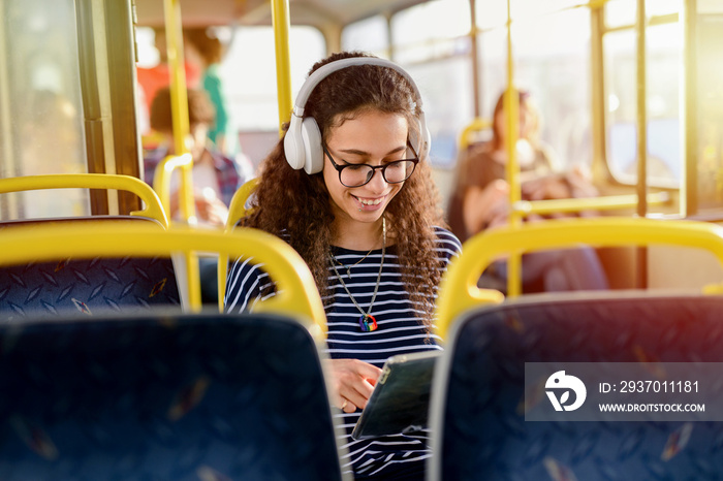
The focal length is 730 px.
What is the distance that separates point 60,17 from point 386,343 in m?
1.47

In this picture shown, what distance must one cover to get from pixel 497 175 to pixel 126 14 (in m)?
2.84

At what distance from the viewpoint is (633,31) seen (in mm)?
4047

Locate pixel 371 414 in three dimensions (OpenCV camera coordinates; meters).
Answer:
(0.01, 0.23, 0.97)

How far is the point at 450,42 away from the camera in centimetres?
529

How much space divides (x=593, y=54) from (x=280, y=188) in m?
3.43

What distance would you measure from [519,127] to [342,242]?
10.9 feet

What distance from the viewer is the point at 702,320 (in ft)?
2.65

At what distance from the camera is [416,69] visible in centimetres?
573

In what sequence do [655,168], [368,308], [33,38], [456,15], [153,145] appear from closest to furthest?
[368,308] → [33,38] → [655,168] → [456,15] → [153,145]

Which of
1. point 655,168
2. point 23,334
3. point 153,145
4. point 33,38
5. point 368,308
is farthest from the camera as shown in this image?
point 153,145

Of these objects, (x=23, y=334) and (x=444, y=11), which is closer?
(x=23, y=334)

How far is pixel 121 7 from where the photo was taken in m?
2.12

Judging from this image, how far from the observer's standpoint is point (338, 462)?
2.53 feet

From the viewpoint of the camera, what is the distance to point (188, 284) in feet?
8.46

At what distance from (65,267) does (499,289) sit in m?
3.30

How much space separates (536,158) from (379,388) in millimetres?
3978

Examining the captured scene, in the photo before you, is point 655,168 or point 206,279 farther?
point 655,168

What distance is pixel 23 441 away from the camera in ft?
2.38

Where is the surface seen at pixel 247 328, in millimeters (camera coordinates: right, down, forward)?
(-116, 90, 743)

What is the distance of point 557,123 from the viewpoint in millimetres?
5250

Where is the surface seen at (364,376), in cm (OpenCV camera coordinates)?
(0, 24, 127)

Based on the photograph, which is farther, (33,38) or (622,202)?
(622,202)
